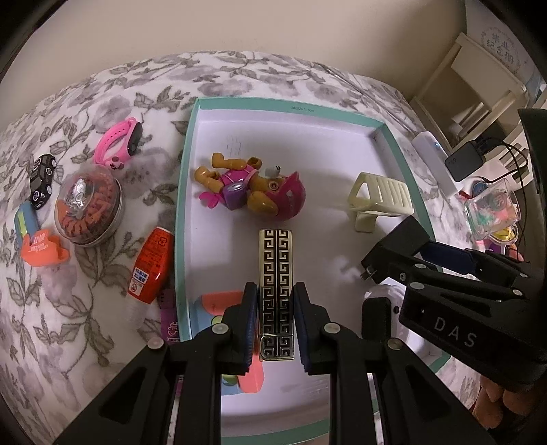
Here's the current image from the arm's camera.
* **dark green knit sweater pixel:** Not visible.
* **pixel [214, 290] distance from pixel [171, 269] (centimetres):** 3.5
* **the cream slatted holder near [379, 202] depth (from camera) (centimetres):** 14.2
